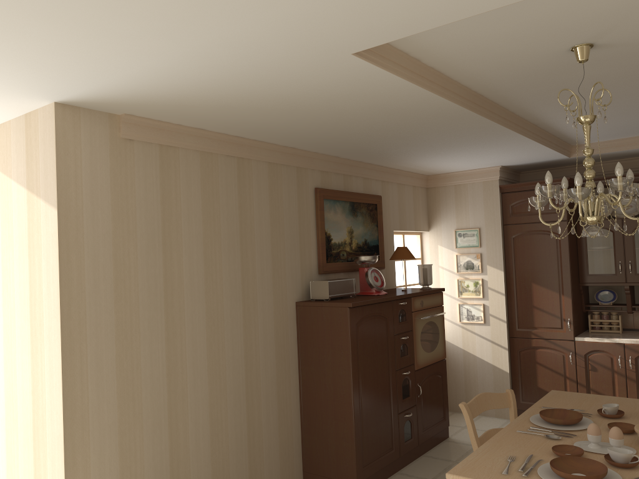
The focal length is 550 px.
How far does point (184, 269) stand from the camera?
3330 mm

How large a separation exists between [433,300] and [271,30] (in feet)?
11.0

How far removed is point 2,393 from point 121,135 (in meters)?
1.59

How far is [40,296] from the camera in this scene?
2830mm

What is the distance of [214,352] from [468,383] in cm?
321

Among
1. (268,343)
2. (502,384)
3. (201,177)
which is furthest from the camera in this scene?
(502,384)

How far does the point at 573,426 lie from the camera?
2746mm

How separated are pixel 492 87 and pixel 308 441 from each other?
8.95ft

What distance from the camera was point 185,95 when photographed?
274 cm

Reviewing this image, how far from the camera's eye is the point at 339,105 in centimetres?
303

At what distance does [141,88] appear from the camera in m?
2.60

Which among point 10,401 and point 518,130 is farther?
point 518,130

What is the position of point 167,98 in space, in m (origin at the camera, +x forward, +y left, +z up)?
(2.78, 0.76, 0.71)

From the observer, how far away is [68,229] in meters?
2.77

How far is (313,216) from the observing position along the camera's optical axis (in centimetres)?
436

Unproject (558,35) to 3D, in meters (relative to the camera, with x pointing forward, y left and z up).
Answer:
(2.44, -1.05, 0.90)

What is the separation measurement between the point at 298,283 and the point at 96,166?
5.81 ft

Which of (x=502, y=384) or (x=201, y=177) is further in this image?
(x=502, y=384)

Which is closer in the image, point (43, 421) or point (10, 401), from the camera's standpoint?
point (43, 421)

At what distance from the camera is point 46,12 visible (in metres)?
1.79

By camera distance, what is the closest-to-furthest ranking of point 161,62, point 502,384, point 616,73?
point 161,62 → point 616,73 → point 502,384

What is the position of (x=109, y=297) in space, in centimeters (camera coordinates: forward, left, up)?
(293, 111, -31)

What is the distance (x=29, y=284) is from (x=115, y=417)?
83 cm
